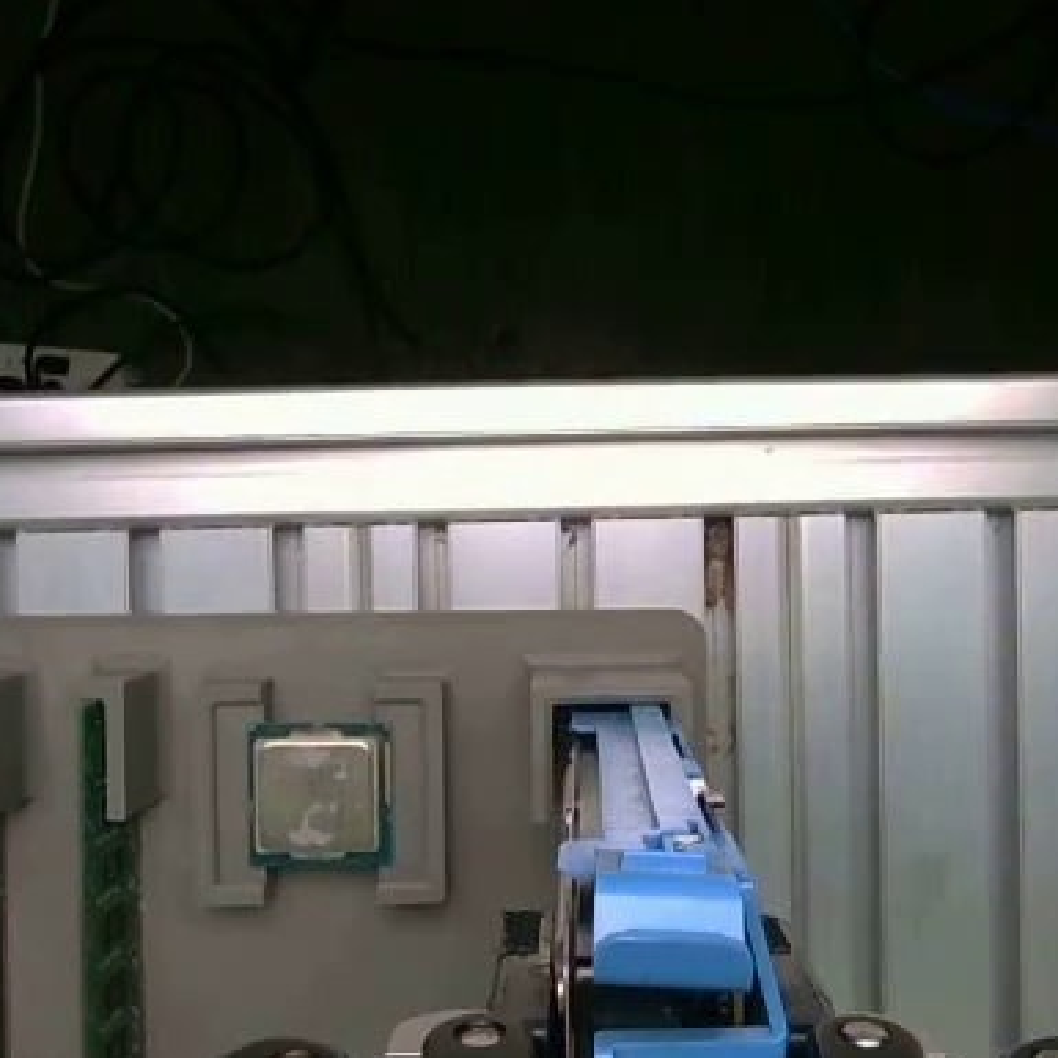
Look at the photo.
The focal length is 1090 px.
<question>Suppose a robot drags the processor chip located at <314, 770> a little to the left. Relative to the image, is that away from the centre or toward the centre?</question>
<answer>Away from the centre</answer>
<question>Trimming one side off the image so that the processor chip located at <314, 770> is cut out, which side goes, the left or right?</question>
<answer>Left</answer>
